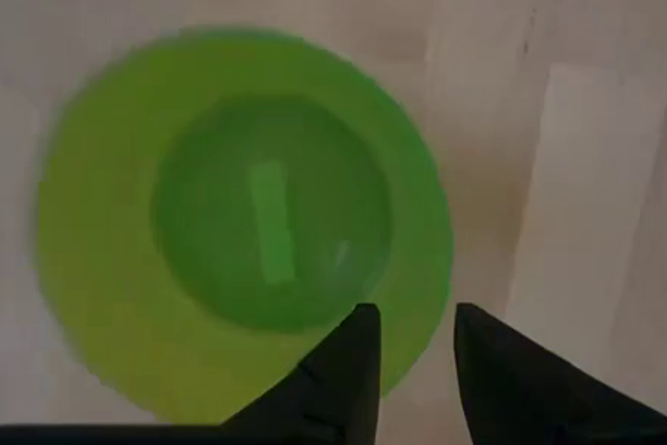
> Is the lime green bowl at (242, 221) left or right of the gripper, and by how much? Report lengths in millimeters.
Approximately 59 millimeters left.
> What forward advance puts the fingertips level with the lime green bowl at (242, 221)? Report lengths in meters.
The lime green bowl at (242, 221) is 0.070 meters ahead.
